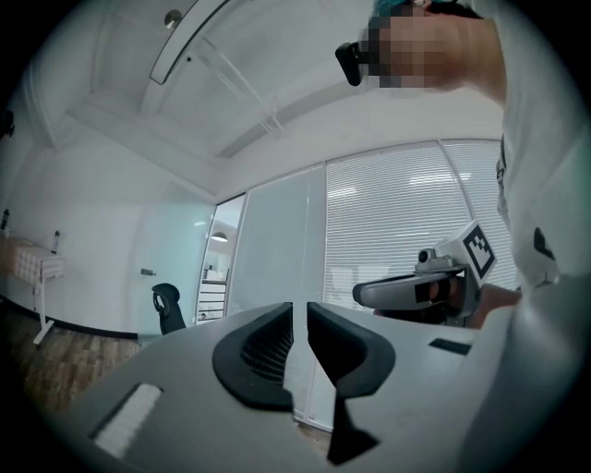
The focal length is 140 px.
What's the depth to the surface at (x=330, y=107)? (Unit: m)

1.52 m.

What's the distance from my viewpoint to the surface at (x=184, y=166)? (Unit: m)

1.86 m.

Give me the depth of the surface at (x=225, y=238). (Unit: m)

2.68 m.

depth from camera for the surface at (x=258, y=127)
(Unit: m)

1.96 m.

